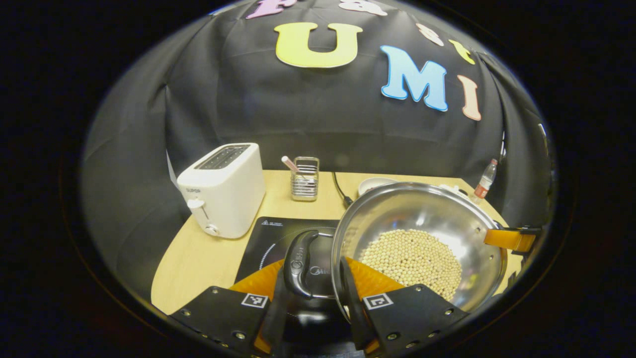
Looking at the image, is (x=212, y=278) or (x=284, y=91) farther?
(x=284, y=91)

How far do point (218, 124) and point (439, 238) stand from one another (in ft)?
2.628

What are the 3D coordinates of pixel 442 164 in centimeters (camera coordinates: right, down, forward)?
(68.8, -11.2, 68.0)

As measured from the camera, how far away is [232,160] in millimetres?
315

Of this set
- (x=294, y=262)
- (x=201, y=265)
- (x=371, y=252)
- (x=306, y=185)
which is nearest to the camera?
(x=294, y=262)

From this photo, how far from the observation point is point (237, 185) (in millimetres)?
292

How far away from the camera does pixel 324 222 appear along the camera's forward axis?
319mm

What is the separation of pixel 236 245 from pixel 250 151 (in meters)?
0.261

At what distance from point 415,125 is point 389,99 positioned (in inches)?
7.16

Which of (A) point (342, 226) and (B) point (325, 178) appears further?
(B) point (325, 178)

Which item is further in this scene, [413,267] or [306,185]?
[306,185]

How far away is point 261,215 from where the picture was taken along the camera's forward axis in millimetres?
406

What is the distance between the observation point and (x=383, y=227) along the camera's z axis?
9.23 inches

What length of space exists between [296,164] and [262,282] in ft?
1.458

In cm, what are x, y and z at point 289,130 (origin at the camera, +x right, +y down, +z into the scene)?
(-11.1, -22.4, 57.2)

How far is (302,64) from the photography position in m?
0.412

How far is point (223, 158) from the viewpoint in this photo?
1.079 feet

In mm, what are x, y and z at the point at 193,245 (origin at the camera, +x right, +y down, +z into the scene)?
(-317, 183, 276)

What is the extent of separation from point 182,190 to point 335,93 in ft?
1.876

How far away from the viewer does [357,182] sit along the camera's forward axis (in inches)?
23.04

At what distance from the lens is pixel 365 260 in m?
0.191

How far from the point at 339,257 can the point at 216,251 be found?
0.316m

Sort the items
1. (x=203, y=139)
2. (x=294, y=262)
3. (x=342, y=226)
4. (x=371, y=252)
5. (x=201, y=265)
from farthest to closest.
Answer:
(x=203, y=139), (x=201, y=265), (x=371, y=252), (x=342, y=226), (x=294, y=262)
